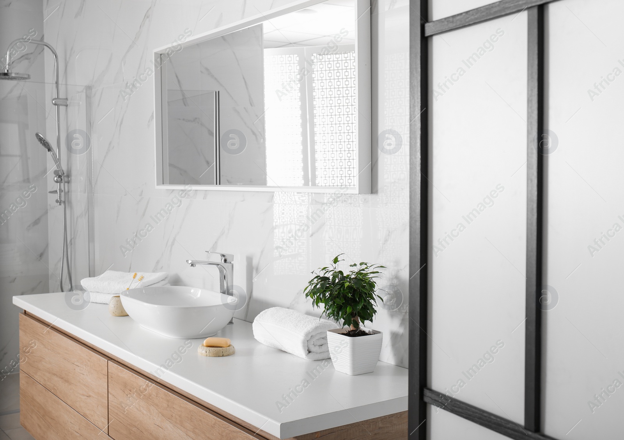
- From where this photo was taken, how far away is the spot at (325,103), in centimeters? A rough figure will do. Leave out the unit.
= 238
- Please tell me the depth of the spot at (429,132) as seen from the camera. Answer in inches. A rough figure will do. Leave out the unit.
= 70
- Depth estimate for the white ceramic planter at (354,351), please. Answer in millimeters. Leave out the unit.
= 2159
